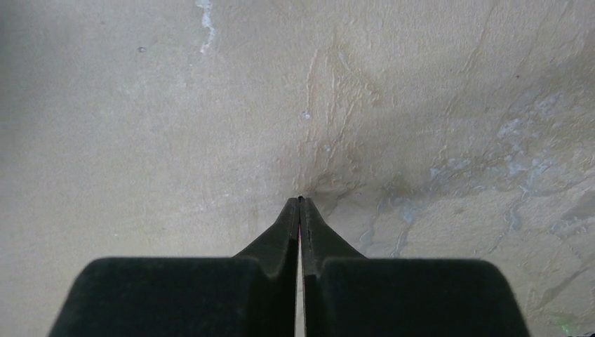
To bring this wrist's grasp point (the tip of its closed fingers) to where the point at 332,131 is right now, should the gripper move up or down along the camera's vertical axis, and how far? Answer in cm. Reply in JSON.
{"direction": "up", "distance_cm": 3.5}

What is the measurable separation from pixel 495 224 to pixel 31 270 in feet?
0.91

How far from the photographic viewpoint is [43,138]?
156mm

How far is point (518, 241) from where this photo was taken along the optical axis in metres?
0.17

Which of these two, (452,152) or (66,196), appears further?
(66,196)

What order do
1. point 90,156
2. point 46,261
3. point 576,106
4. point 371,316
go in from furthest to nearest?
point 46,261
point 90,156
point 576,106
point 371,316

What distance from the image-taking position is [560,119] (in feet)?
0.46

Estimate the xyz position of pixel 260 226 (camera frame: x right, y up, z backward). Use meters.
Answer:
(-0.024, -0.029, -0.170)

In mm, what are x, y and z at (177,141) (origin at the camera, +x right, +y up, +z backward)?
(-63, 16, -153)

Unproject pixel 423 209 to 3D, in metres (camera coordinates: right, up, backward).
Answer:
(0.063, -0.019, -0.160)

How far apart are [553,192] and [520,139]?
1.44 inches

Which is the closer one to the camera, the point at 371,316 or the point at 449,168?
the point at 371,316

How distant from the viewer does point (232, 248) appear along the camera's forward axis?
17.6cm

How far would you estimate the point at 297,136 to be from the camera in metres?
0.15

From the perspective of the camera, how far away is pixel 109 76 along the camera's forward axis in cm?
14.2

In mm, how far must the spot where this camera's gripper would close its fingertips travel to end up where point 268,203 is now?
22

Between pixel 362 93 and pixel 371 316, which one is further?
pixel 362 93

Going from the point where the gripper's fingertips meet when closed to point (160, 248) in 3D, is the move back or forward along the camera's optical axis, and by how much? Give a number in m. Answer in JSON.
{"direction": "forward", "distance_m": 0.029}

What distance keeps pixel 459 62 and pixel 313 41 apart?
65 millimetres

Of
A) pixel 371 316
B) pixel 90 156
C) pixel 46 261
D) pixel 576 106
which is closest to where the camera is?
pixel 371 316

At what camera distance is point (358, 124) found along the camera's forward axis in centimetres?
14.5

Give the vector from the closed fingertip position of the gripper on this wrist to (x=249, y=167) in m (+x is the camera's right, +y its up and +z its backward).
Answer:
(-0.026, 0.018, -0.007)

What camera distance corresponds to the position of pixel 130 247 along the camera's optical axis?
0.18 meters

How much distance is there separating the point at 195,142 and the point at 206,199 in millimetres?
32

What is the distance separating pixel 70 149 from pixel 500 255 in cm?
24.0

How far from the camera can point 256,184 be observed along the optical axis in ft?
0.53

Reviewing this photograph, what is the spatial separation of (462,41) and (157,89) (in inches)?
5.46
